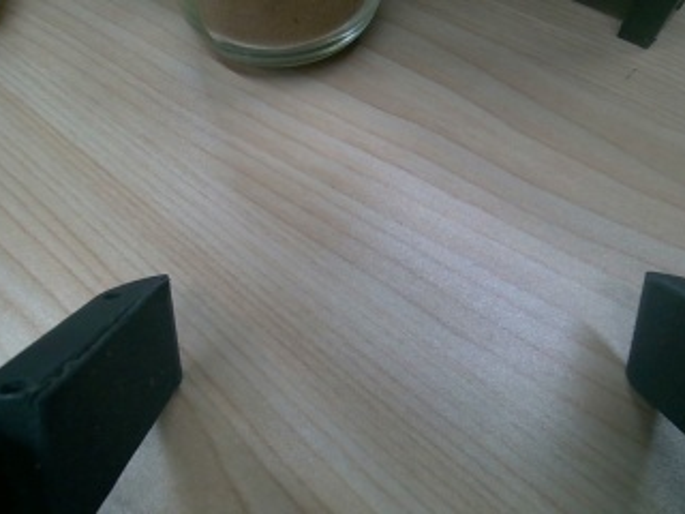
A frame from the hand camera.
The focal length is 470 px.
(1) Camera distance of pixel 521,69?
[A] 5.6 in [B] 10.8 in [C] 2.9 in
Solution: A
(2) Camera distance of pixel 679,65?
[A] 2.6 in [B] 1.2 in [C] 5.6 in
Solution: C
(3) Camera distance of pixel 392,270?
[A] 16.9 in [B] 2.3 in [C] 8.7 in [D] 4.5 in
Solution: D
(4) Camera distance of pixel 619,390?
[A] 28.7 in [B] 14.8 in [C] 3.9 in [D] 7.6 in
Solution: C
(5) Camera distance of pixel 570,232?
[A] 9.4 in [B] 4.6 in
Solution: B
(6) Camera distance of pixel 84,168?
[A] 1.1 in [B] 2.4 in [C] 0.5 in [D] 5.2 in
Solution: D
